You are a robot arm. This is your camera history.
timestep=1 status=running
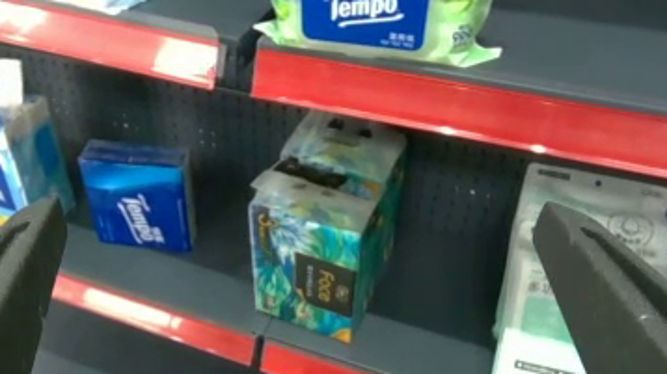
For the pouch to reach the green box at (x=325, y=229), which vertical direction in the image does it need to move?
up

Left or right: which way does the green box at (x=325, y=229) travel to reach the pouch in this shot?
right

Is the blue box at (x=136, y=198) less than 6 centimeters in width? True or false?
false

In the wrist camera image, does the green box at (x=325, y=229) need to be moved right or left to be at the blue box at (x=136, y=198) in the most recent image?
left

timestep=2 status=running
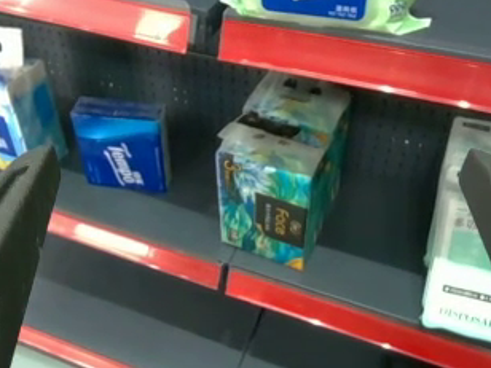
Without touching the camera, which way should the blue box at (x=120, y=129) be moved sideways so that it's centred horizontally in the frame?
right

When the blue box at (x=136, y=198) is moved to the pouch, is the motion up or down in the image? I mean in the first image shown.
down

